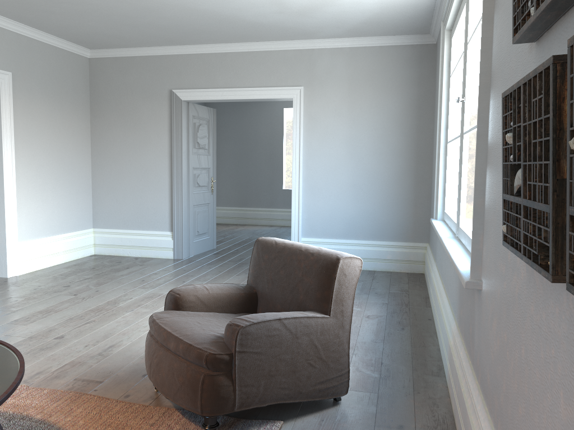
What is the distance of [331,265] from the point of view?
2.50m

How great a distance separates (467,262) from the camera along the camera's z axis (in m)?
2.45

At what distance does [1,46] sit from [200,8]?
2.22 meters

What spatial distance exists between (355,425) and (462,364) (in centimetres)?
59

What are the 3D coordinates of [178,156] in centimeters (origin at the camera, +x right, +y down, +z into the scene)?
(-141, -72, 645)

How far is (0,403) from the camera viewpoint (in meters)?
1.56

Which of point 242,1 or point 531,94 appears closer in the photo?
point 531,94

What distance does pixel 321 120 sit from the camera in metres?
6.01

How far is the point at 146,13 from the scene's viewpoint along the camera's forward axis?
16.2 ft

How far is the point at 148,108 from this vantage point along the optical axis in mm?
6511

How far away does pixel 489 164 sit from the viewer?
6.41 feet

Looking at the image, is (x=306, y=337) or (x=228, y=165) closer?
(x=306, y=337)

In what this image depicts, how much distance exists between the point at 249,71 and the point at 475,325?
15.6ft

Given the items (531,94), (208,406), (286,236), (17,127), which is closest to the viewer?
(531,94)

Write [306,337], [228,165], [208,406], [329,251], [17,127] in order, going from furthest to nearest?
1. [228,165]
2. [17,127]
3. [329,251]
4. [306,337]
5. [208,406]

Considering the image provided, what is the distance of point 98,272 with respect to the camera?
567 centimetres

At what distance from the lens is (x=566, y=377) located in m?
0.99

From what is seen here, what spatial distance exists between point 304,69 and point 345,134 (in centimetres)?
93

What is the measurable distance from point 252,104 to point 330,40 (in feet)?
15.3

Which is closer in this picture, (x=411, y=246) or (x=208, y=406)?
(x=208, y=406)

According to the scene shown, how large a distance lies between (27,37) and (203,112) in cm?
228

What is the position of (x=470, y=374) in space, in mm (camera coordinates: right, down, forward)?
(803, 714, 2173)

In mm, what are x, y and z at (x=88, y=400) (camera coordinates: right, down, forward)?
(-1028, 981, 2579)
